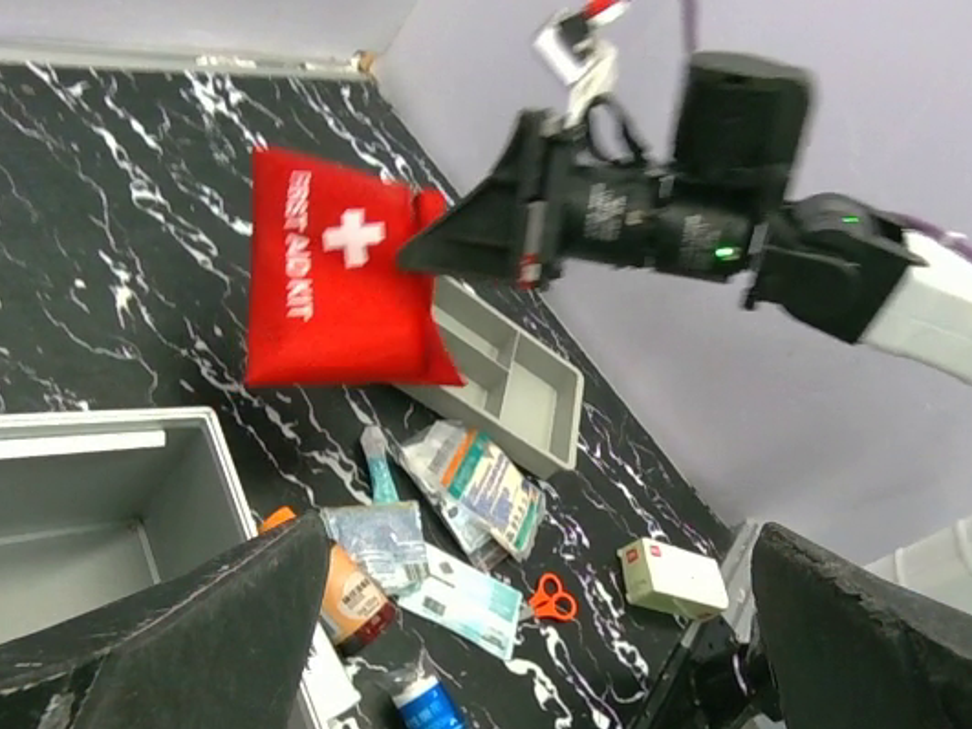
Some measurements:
To reach the orange-capped brown bottle, which vertical direction in the picture must the red fabric first-aid pouch travel? Format: JSON Answer: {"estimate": "down"}
In this wrist camera shot, should the orange-capped brown bottle be moved to the right or to the left to line up with the gripper? Format: JSON Answer: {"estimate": "right"}
Determine whether the red fabric first-aid pouch lies to the right or left of the gripper in image coordinates. Format: JSON Answer: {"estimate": "left"}
Moving the gripper 40 centimeters ahead, are its fingertips left short of the red fabric first-aid pouch? Format: JSON Answer: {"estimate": false}
Determine whether a 8 centimeters forward translation of the gripper moves the fingertips beyond the point level with the orange-capped brown bottle. Format: JSON Answer: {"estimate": false}
